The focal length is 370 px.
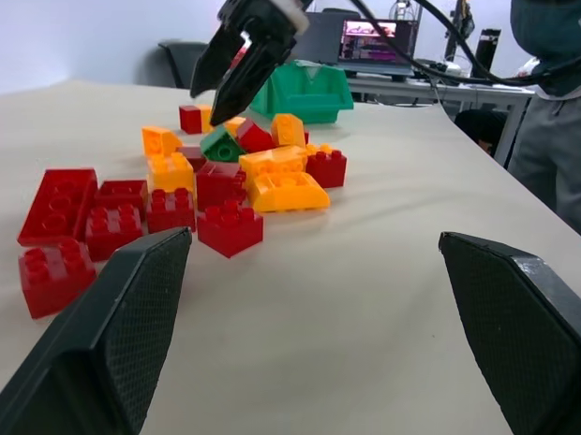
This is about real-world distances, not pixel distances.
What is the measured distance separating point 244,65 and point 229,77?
0.053ft

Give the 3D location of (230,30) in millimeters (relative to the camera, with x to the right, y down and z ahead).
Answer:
(-48, -152, 299)

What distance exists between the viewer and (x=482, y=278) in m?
0.083

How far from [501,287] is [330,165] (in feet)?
0.841

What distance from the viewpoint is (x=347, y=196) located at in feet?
1.056

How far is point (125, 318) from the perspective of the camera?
63mm

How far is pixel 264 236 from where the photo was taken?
25.2 cm

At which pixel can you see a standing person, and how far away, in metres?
[553, 134], 0.901 metres

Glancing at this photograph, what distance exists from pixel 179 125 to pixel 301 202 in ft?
1.058

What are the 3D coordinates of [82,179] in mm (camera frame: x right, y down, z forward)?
(-141, -26, 250)

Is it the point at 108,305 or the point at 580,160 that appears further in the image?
the point at 580,160

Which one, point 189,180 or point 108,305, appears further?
point 189,180

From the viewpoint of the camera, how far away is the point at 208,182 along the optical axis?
267 mm

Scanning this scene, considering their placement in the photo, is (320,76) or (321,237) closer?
(321,237)

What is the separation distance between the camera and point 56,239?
8.18 inches

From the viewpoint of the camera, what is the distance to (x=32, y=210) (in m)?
0.222

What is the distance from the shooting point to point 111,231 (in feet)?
0.690

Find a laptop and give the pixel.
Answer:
(370, 40)

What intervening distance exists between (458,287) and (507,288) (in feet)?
0.068
